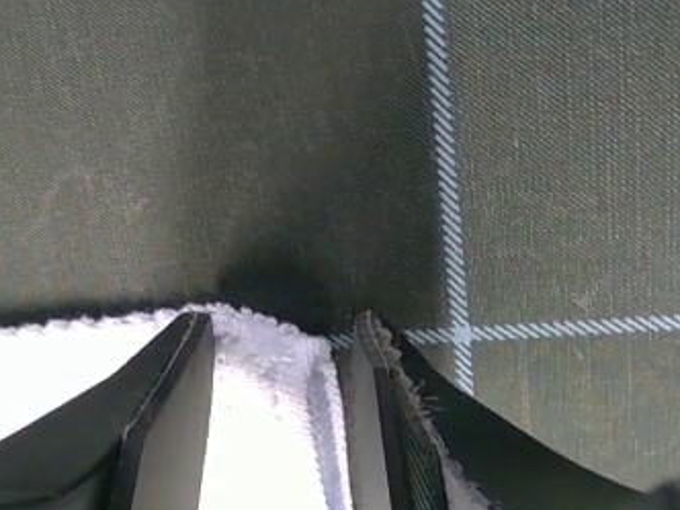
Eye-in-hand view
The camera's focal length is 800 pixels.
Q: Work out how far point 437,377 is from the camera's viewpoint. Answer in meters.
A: 0.112
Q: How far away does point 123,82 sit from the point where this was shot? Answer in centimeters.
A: 14.2
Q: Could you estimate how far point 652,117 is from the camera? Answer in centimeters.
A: 13.3
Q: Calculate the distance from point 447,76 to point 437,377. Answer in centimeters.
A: 5.2
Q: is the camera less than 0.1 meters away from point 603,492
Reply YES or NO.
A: YES
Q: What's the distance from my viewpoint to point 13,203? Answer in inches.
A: 6.0
